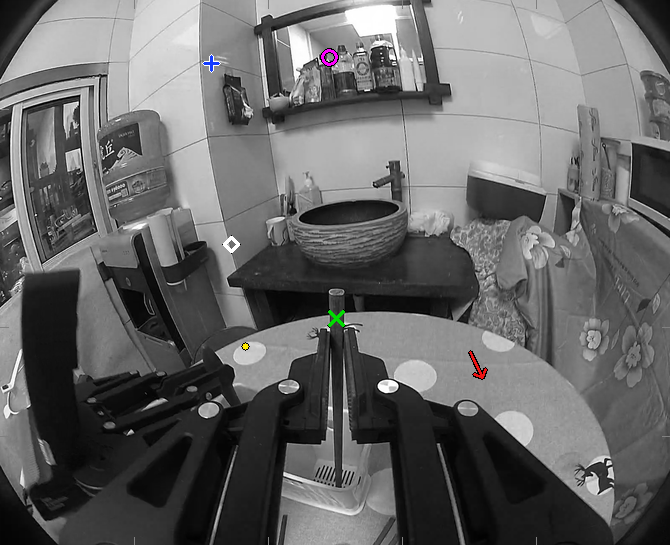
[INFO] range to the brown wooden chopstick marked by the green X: 124mm
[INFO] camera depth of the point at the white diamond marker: 877mm
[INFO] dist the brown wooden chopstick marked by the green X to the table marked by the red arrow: 365mm
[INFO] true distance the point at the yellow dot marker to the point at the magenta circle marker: 1063mm
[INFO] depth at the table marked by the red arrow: 351mm
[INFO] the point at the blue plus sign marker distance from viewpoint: 612mm
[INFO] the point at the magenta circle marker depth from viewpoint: 775mm
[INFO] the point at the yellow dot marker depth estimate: 510mm
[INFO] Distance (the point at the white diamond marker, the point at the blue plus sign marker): 693mm
